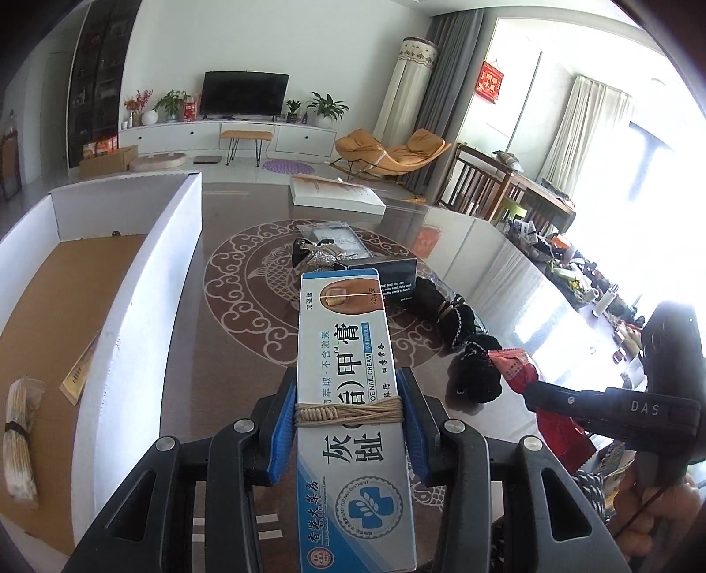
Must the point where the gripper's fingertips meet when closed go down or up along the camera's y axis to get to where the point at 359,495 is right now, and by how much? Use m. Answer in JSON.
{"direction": "down", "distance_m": 0.034}

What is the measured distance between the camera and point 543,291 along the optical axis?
23.00 inches

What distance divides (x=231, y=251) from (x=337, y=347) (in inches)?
12.63

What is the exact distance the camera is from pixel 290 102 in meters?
2.264

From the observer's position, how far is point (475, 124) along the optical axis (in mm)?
2035

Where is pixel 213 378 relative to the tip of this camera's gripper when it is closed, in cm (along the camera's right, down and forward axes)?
(-12.4, 3.4, 9.8)

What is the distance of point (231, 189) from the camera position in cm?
54.0

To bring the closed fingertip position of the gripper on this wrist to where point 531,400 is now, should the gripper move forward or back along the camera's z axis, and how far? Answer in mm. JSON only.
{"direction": "forward", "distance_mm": 30}

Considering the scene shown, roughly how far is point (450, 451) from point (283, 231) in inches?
17.25

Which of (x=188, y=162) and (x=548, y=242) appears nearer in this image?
(x=548, y=242)

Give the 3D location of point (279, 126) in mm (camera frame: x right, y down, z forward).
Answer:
(-682, -1852, 2299)

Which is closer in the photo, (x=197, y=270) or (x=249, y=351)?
(x=249, y=351)

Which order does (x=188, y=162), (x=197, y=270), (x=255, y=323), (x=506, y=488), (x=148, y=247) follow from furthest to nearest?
(x=188, y=162), (x=197, y=270), (x=255, y=323), (x=148, y=247), (x=506, y=488)

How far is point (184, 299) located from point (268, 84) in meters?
2.949

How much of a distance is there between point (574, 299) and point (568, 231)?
2474 millimetres

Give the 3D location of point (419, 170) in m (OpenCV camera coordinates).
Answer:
(0.766, -1.405, 2.494)

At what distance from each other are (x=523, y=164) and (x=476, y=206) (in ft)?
4.161

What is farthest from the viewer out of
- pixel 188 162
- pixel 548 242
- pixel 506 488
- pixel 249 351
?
pixel 188 162

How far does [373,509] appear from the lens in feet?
0.255

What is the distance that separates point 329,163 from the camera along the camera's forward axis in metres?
2.636

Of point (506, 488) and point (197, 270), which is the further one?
point (197, 270)

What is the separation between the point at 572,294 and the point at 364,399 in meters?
0.975

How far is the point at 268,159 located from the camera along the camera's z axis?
2449 millimetres

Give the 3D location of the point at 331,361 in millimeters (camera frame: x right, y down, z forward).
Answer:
(-6, 23, 112)

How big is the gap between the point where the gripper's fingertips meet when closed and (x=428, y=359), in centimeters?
21.3

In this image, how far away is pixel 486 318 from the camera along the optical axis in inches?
16.29

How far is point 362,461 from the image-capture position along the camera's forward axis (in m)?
0.089
